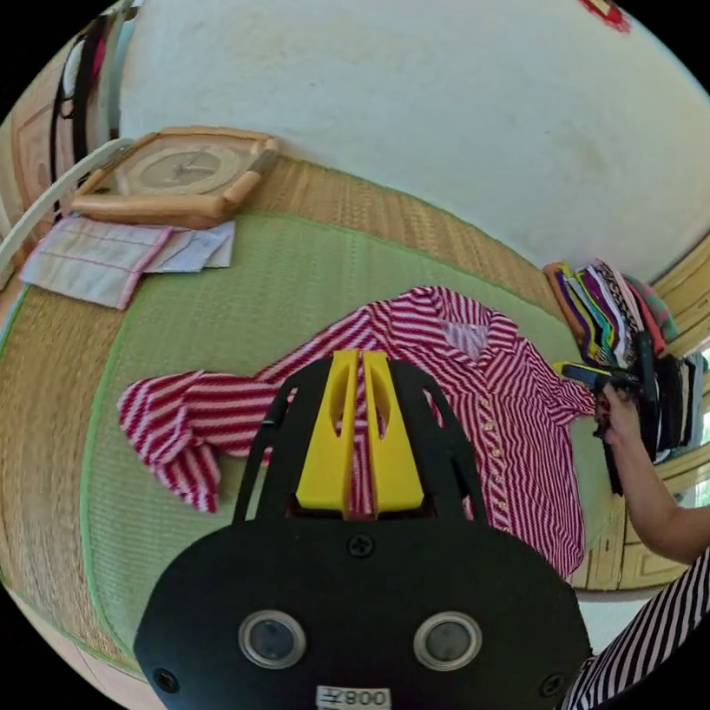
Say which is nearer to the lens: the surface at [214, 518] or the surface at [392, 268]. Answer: surface at [214, 518]
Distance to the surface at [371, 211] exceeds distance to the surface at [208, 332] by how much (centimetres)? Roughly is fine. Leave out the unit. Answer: 22
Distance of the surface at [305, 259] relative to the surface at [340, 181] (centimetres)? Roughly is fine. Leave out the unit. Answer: 30
